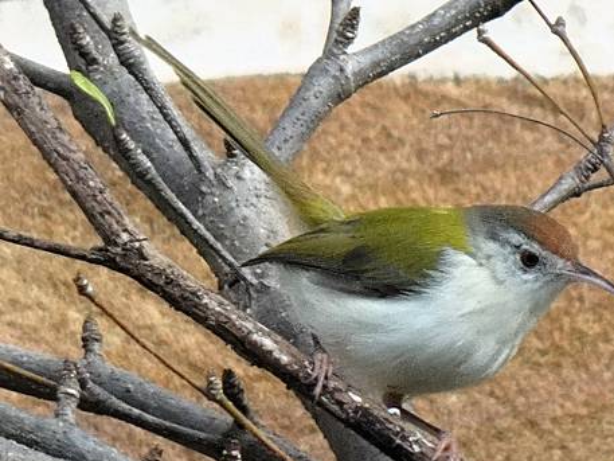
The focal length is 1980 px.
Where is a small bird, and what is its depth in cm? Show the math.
Location: (409, 280)
Opposite edges: (143, 42), (521, 336)
Span in pixels = sqrt((521 - 143)^2 + (336 - 42)^2) = 479 px
True span ≈ 10.8 cm
Distance = focal length * true span / span in pixels = 1980 * 10.8 / 479 = 44.6 cm
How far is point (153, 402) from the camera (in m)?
0.399
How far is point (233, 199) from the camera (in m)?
0.436
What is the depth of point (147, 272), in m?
0.318
